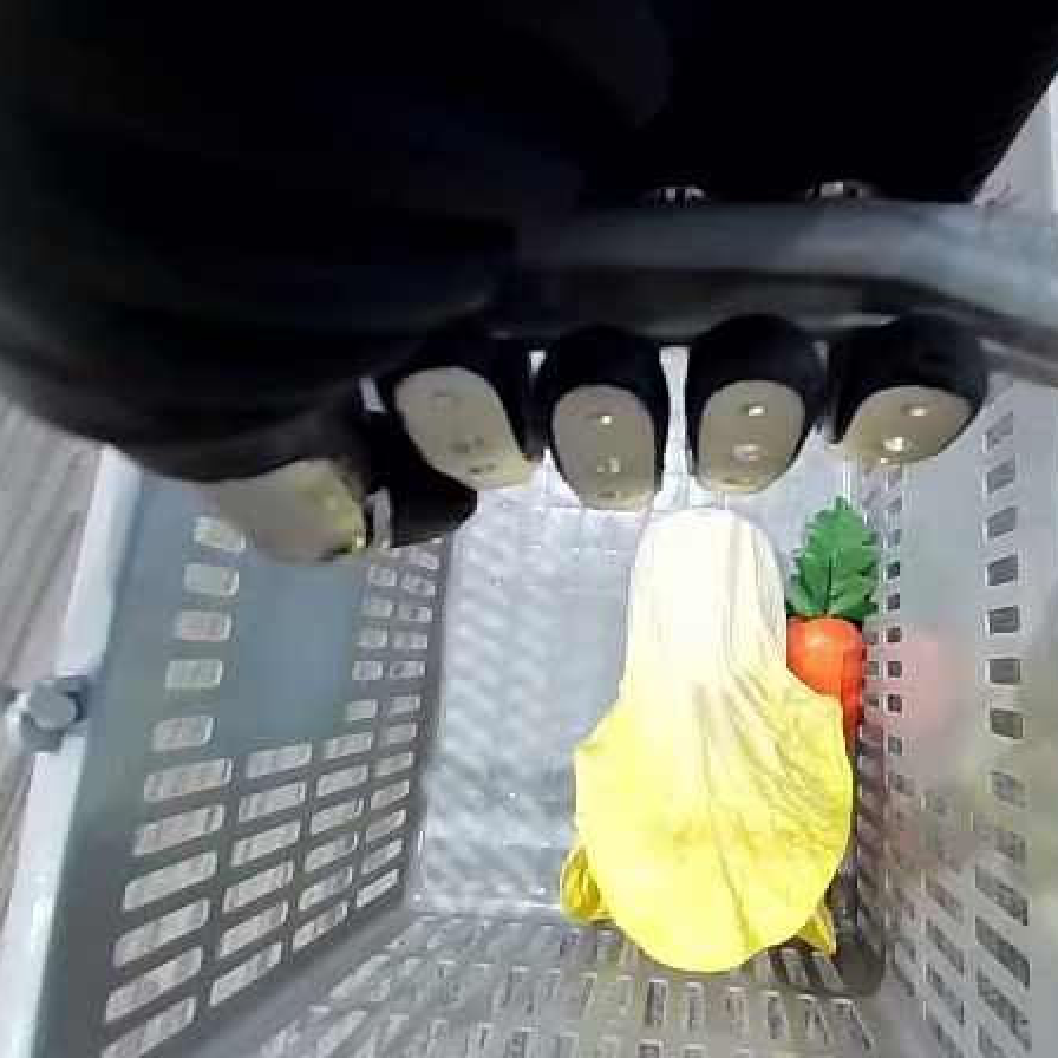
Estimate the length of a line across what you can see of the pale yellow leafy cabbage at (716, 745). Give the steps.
True size ≈ 19.9 cm
Opposite edges: (696, 971), (737, 515)
Size in the image = sqrt((737 - 696)^2 + (971 - 515)^2) = 458 px
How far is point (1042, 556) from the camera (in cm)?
18.0
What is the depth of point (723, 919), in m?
0.27
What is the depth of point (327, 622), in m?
0.28
